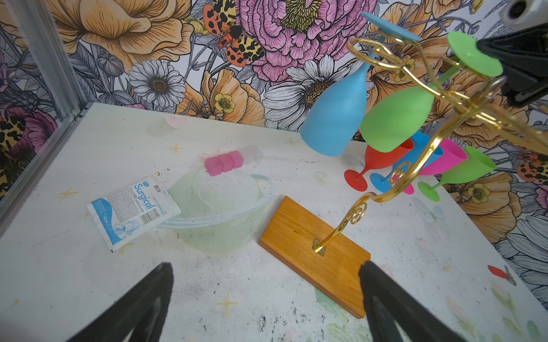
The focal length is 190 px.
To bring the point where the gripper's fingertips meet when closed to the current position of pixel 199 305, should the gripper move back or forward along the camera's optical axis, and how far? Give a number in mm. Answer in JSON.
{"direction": "forward", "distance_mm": 192}

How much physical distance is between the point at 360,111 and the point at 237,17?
13.30 inches

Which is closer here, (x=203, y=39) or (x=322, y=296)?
(x=322, y=296)

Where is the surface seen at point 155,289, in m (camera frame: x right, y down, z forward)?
(-0.045, 0.047, 0.078)

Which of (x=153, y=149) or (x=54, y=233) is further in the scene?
(x=153, y=149)

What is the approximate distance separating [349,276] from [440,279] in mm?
263

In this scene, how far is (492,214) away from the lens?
0.64 m

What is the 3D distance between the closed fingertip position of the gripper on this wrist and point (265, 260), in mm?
284

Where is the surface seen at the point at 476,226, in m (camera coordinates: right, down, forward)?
(0.731, 0.201, 0.676)

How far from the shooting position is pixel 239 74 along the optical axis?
507 mm

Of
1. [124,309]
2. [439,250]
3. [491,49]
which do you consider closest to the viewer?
[124,309]

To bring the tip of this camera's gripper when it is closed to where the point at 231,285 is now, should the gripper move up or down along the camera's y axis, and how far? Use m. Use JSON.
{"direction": "down", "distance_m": 0.134}

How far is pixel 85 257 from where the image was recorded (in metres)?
0.28

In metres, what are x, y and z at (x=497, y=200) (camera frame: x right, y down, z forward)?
(0.755, 0.107, 0.634)

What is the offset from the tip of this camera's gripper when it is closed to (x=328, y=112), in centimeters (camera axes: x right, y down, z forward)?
(8.4, -12.0, 17.2)

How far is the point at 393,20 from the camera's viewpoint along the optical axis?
47.8 cm

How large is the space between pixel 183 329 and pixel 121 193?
0.24 metres

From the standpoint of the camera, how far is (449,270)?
18.46 inches

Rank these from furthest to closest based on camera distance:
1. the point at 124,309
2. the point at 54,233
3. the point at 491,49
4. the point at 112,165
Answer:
the point at 112,165 → the point at 54,233 → the point at 491,49 → the point at 124,309

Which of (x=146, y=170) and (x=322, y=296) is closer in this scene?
(x=322, y=296)

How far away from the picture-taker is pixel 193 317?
0.28 meters

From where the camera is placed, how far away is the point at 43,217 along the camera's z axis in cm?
29.9

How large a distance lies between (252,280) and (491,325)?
0.52 metres

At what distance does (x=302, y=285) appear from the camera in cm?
34.8

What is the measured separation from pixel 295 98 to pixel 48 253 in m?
0.59

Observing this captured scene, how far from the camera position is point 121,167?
1.272ft

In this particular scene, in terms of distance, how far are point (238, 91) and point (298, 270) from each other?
0.44m
